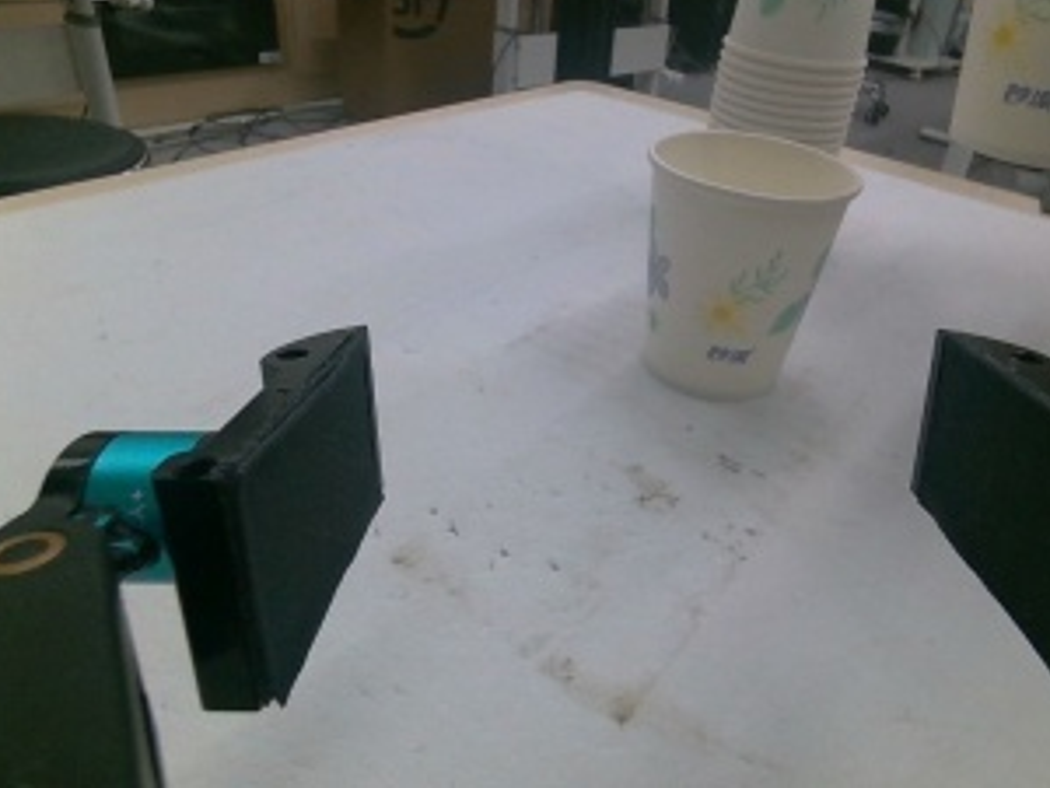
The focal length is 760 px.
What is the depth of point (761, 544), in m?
0.219
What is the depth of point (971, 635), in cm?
19.8
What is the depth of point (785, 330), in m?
0.266
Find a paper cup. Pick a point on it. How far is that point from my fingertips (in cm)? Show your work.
Where the fingertips would meet: pixel (646, 417), depth ≈ 11.4 cm
Paper cup: pixel (806, 5), depth ≈ 34.5 cm
Forward = object depth - fingertip depth = 34.5 - 11.4 = 23.1 cm
Right of the fingertips ≈ 9.3 cm
Down from the fingertips ≈ -17.3 cm
Straight-line distance = √(forward² + right² + down²) = √(23.1² + 9.3² + (-17.3)²) = 30.3 cm
